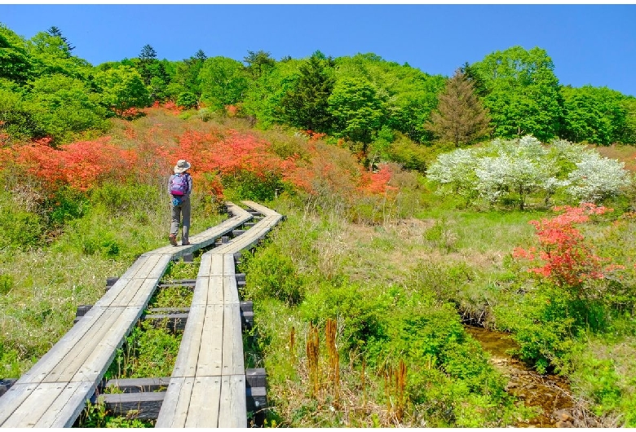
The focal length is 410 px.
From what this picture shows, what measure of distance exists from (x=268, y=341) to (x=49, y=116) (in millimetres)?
16408

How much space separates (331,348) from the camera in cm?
360

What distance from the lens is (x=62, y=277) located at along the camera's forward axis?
20.1ft

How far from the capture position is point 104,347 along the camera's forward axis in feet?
11.4

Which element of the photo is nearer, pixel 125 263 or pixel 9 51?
pixel 125 263

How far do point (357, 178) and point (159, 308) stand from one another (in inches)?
505

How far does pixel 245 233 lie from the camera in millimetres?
9406

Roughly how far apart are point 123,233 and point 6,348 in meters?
4.79

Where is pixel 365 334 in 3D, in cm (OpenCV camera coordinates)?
(60, 150, 518)

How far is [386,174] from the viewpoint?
63.8ft

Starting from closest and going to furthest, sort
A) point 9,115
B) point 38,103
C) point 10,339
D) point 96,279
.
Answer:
point 10,339
point 96,279
point 9,115
point 38,103

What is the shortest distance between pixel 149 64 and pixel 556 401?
61.1 metres

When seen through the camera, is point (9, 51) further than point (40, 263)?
Yes

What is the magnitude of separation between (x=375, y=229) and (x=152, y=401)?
10233 millimetres

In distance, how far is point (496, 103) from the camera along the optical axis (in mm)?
37375

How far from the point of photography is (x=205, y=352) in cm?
345

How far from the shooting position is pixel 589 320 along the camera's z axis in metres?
5.99

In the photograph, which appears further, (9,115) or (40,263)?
(9,115)

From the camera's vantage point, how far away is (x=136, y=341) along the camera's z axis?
13.0ft

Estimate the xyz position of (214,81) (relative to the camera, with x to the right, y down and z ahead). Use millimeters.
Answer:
(-9248, -12004, 36438)

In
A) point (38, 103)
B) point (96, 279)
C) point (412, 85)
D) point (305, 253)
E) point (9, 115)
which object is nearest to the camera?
point (96, 279)

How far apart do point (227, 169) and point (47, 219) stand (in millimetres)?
6648

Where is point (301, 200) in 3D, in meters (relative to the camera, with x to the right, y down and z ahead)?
(-0.61, -0.58, 14.85)
